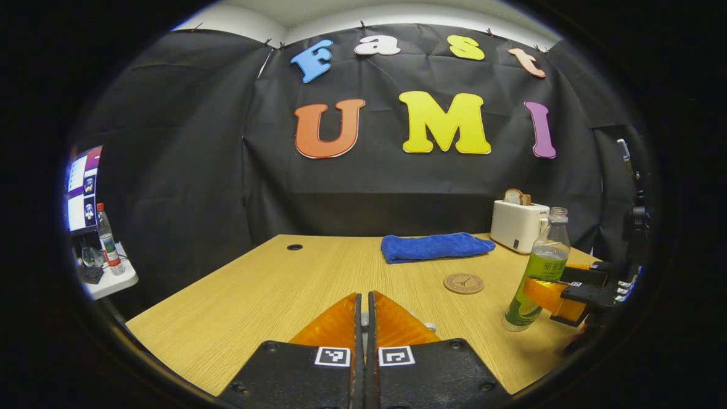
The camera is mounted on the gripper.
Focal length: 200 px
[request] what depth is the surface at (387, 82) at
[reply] 69.4 cm
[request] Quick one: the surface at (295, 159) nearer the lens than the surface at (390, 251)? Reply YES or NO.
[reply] NO
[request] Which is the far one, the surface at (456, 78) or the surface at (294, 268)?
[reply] the surface at (456, 78)
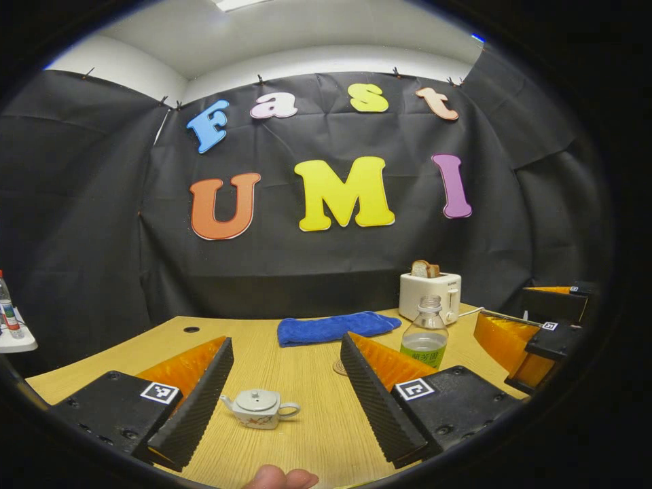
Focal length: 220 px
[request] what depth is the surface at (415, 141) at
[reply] 77.8 cm
